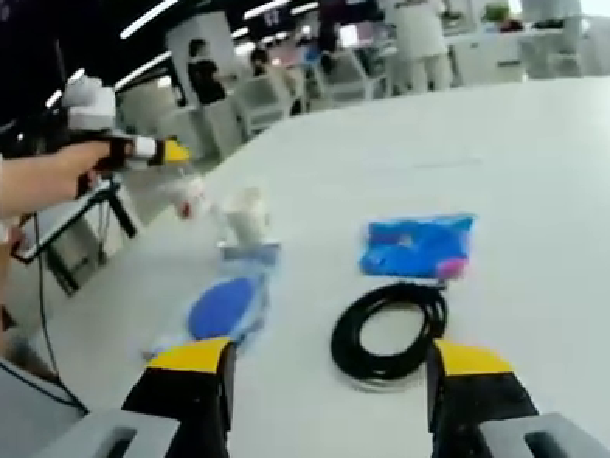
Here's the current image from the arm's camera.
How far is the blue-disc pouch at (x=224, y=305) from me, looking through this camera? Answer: Looking through the camera, the blue-disc pouch at (x=224, y=305) is about 39.0 centimeters away.
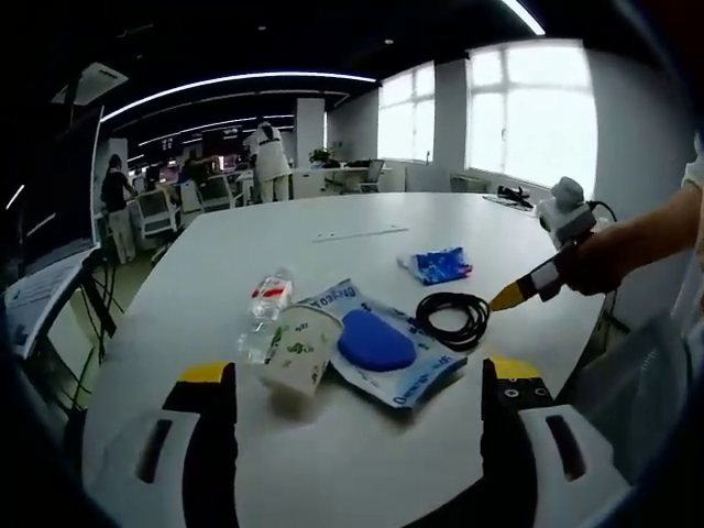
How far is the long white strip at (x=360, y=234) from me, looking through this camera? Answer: Looking through the camera, the long white strip at (x=360, y=234) is about 62.6 centimeters away.
